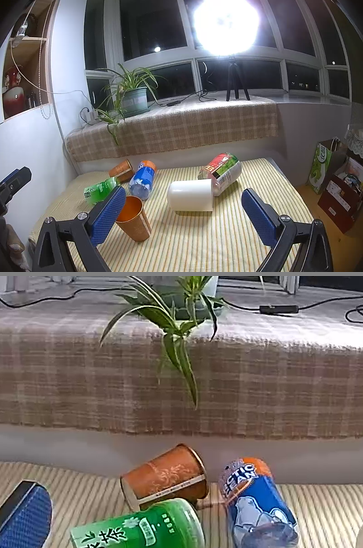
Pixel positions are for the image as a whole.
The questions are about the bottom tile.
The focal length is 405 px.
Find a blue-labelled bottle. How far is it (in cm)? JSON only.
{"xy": [259, 514], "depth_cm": 35.7}
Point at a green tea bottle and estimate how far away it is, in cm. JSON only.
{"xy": [140, 547], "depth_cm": 30.9}
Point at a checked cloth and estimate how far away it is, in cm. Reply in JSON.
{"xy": [278, 379], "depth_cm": 49.2}
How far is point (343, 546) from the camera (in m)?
0.413
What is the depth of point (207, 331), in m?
0.475
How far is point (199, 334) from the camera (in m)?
0.467
